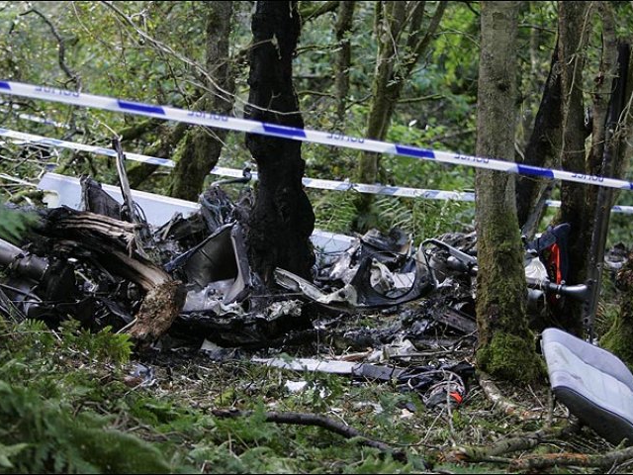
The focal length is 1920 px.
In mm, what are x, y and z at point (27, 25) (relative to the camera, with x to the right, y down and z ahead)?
(-4273, -3134, 28306)

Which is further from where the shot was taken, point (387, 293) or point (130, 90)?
point (130, 90)

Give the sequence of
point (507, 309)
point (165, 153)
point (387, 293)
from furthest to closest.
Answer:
point (165, 153), point (387, 293), point (507, 309)

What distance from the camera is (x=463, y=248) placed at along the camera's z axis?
17195mm

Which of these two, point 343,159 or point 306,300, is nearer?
point 306,300

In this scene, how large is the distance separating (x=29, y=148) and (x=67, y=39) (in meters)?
8.85

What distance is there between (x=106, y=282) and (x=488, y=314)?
9.63 ft

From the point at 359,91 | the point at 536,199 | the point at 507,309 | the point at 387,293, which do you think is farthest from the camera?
the point at 359,91

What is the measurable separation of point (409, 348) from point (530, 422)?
321cm

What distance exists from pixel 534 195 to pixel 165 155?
21.4 ft

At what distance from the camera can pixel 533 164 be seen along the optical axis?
18323 millimetres

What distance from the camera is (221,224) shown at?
1626 cm

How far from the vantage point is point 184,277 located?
15.1m

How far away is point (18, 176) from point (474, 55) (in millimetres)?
11995

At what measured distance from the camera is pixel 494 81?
492 inches

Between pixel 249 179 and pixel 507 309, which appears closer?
pixel 507 309

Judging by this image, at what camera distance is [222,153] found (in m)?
25.8

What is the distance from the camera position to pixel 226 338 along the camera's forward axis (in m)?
13.6

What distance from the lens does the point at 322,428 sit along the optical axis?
9.55 meters

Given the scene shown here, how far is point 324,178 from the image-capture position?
26032mm

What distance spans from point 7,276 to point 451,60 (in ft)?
57.5

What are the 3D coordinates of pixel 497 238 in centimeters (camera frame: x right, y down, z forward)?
(120, 1, 1277)

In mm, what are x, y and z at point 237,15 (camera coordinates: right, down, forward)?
(-957, -2701, 23323)
